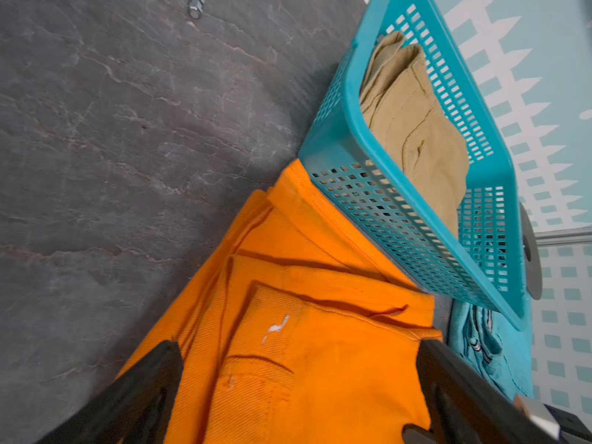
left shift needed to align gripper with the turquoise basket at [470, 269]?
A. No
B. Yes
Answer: A
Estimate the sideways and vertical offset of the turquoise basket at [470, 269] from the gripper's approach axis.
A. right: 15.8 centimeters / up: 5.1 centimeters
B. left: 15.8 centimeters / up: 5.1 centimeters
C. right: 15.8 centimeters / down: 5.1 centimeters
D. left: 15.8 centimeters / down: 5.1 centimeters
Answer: C
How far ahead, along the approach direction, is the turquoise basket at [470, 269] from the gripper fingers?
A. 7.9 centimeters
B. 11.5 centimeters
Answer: B
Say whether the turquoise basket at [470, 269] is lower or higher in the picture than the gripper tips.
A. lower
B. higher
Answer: B
